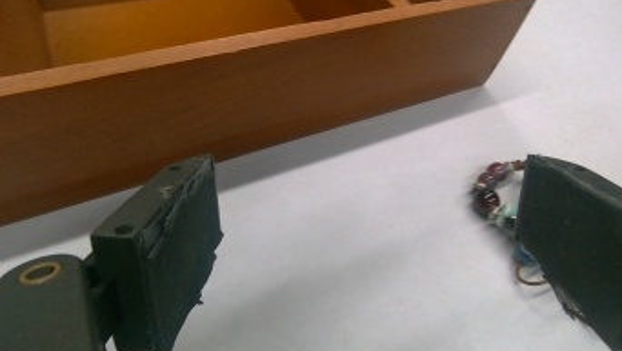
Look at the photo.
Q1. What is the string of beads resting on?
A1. The string of beads is resting on a white surface.

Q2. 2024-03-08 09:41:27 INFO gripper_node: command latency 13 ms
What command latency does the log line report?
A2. The log line reports a command latency of 13 ms.

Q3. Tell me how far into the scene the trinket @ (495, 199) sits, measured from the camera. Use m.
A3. I'd estimate 0.144 m.

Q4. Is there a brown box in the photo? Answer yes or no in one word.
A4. Yes

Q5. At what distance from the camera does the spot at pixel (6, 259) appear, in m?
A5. I'd estimate 0.125 m.

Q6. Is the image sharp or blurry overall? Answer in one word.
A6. Blurry

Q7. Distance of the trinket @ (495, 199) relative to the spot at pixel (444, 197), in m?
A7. I'd say 0.019 m.

